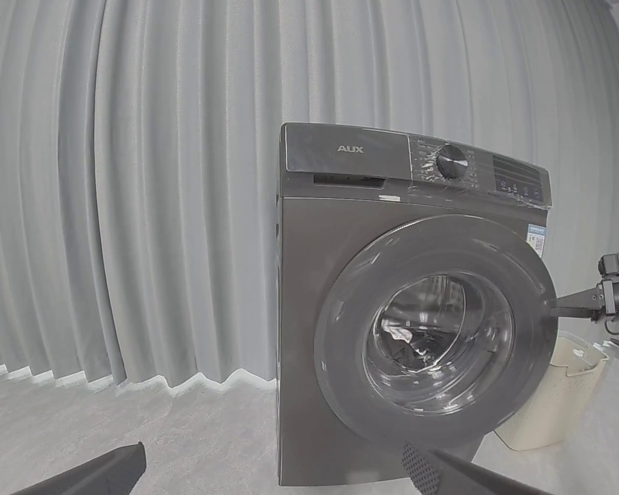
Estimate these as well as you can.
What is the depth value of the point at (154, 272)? About 0.901 m.
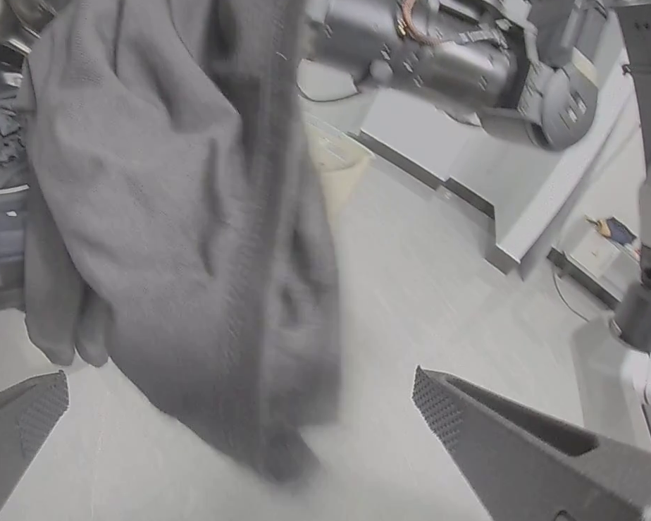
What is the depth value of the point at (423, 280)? About 1.367 m.
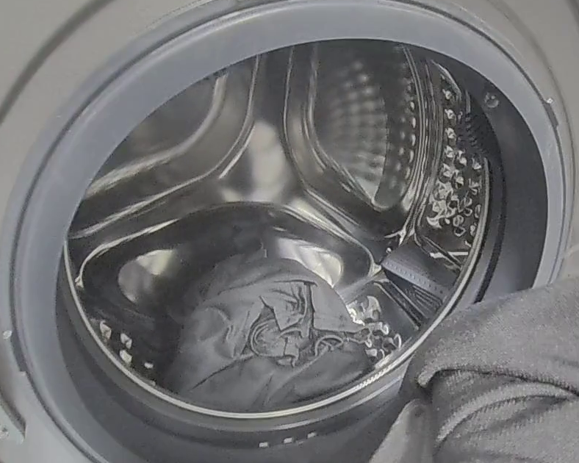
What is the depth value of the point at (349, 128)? About 0.464 m.
